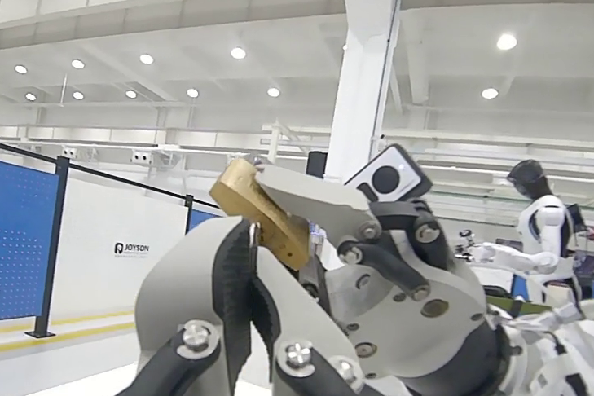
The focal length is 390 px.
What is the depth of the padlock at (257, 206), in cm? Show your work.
True span ≈ 4.6 cm
Edge pixels: (223, 172), (308, 257)
Apparent span = √((308 − 223)² + (257 − 172)²) = 120 px
Distance from the camera = focal length × true span ÷ apparent span = 390 × 4.6 ÷ 120 = 14.9 cm
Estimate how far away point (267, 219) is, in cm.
14.6
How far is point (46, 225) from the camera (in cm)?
243.2
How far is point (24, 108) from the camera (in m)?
7.014
